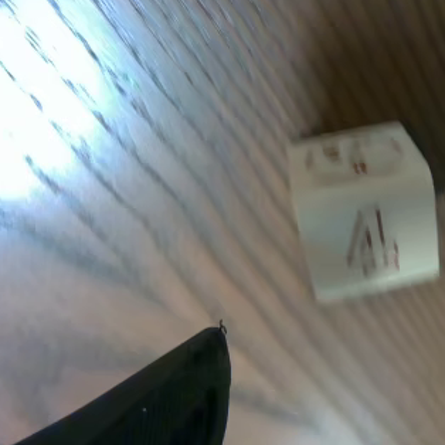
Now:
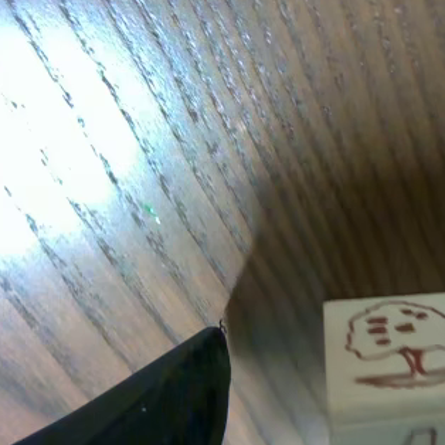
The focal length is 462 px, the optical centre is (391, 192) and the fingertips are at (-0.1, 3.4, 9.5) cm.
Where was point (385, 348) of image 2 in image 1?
[337, 163]
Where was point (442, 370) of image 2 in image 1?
[382, 170]
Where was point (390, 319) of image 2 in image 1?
[340, 143]
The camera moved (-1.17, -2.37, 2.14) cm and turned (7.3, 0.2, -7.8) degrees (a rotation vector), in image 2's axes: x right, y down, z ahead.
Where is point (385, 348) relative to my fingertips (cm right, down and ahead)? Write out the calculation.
In image 1: (337, 163)
Lens distortion: small
Corrected for the turn = (337, 163) rotated by (-7.3, -0.2, 7.8) degrees = (336, 215)
Shift in y = 215 − 348 = -133 px
Pixels from centre = 215 − 192 = 23 px
Depth = (focal length × move down − pixels from centre × move ahead) ÷ shift = (462 × (-2.37) − 23 × 2.14) ÷ (-133) = (-1094.94 − 49.22) ÷ (-133) = -1144.16 ÷ (-133) = 8.6 cm
Right of the camera = (x − centre x) × depth ÷ focal length = (385 − 391) × 8.6 ÷ 462 = -0.1 cm
Down from the camera = (y − centre y) × depth ÷ focal length = (348 − 192) × 8.6 ÷ 462 = 2.9 cm
Offset = (right, down, depth) − fingertips = (-0.1, 2.9, 8.6) − (-0.1, 3.4, 9.5) = (0.0, -0.5, -0.9) cm
If I closed now, would that point be between the fingertips? yes
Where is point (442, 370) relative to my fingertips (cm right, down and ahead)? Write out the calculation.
In image 1: (382, 170)
Lens distortion: small
Corrected for the turn = (382, 170) rotated by (-7.3, -0.2, 7.8) degrees = (379, 228)
Shift in y = 228 − 370 = -142 px
Pixels from centre = 228 − 192 = 36 px
Depth = (focal length × move down − pixels from centre × move ahead) ÷ shift = (462 × (-2.37) − 36 × 2.14) ÷ (-142) = (-1094.94 − 77.04) ÷ (-142) = -1171.98 ÷ (-142) = 8.3 cm
Right of the camera = (x − centre x) × depth ÷ focal length = (442 − 391) × 8.3 ÷ 462 = 0.9 cm
Down from the camera = (y − centre y) × depth ÷ focal length = (370 − 192) × 8.3 ÷ 462 = 3.2 cm
Offset = (right, down, depth) − fingertips = (0.9, 3.2, 8.3) − (-0.1, 3.4, 9.5) = (1.0, -0.2, -1.2) cm
If I closed now, would that point be between the fingertips? yes
